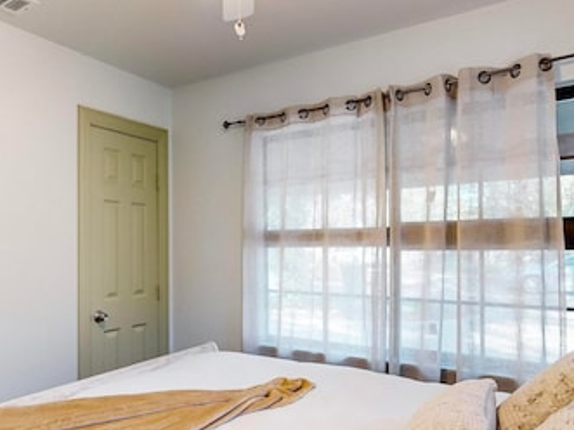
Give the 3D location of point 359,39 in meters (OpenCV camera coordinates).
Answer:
(0.42, -1.01, 2.75)

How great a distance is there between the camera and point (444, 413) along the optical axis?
3.34ft

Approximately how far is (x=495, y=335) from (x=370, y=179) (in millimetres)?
1038

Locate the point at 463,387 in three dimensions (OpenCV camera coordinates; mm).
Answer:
(486, 481, 1247)

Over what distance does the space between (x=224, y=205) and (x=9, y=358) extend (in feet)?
5.23

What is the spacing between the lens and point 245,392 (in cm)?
160

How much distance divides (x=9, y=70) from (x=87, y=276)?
1239 millimetres

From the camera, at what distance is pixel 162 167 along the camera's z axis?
338cm

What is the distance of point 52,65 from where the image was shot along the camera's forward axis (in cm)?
268

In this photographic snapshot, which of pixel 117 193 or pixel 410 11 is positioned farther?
pixel 117 193

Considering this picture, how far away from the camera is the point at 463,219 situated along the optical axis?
2.34 metres

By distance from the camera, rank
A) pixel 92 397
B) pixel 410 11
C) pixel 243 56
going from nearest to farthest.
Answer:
pixel 92 397, pixel 410 11, pixel 243 56

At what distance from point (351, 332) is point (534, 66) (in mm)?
1625

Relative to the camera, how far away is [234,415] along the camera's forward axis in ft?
4.78

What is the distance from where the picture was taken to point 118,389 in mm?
1723

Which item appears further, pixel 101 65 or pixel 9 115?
pixel 101 65

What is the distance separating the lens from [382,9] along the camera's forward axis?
241 cm

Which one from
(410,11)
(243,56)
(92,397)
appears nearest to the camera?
(92,397)

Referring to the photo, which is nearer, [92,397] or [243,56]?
[92,397]

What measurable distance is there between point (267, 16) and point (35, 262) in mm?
1856

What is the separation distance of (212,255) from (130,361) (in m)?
0.92

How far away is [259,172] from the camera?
3.00 meters

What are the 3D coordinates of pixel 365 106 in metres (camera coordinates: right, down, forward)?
(0.44, -0.61, 2.67)
